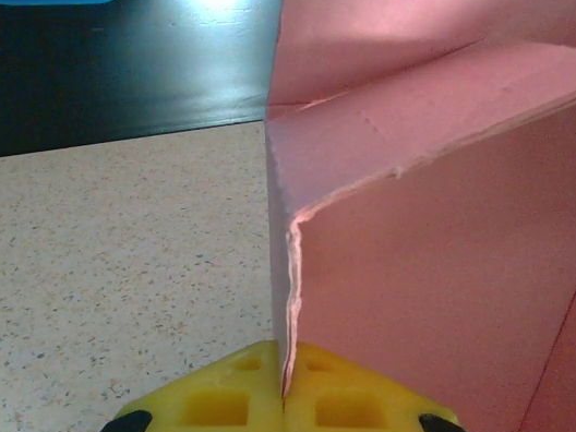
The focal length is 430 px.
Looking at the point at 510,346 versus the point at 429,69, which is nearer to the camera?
the point at 429,69

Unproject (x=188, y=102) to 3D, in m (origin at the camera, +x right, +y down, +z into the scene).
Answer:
(-0.118, -0.134, 0.497)

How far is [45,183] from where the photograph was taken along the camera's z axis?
0.379 metres

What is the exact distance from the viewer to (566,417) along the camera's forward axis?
143 mm

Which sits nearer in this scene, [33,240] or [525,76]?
[525,76]

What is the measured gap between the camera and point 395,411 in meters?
0.065

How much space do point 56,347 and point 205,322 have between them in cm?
7.8

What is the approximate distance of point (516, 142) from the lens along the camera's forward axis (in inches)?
4.25

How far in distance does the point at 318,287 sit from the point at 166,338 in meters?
0.140

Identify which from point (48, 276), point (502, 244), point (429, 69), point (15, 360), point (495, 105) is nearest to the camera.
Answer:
point (495, 105)

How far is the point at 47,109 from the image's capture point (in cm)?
43.3

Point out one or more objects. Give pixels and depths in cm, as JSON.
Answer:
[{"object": "paper box", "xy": [442, 278], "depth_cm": 12.3}]

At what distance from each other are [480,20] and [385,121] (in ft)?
0.117

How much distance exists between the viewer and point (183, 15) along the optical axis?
454 millimetres

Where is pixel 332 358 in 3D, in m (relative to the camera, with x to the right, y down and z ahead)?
(0.009, 0.028, 0.083)

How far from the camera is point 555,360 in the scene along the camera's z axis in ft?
0.468

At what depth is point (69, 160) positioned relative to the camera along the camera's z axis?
0.424m

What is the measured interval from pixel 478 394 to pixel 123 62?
1.462 feet
